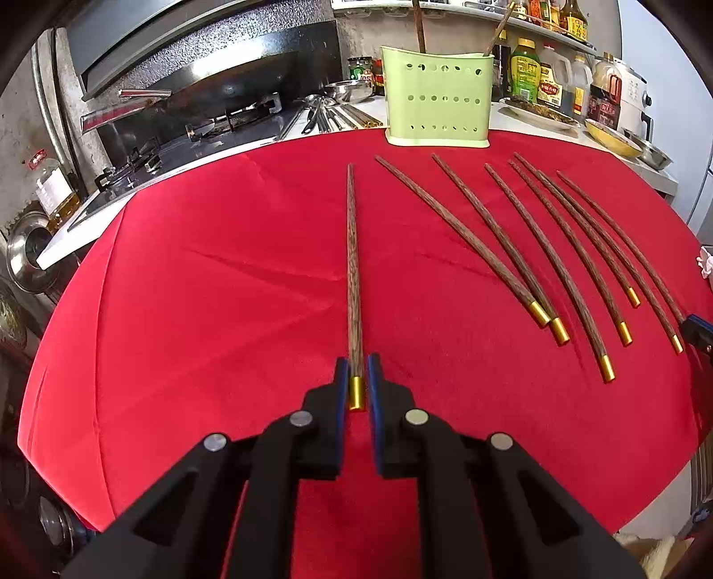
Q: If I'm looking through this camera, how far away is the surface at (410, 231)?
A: Roughly 7.7 inches
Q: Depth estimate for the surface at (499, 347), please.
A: Roughly 5.1 inches
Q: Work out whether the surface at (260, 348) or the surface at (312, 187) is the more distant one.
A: The surface at (312, 187)
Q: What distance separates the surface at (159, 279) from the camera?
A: Roughly 7.8 inches
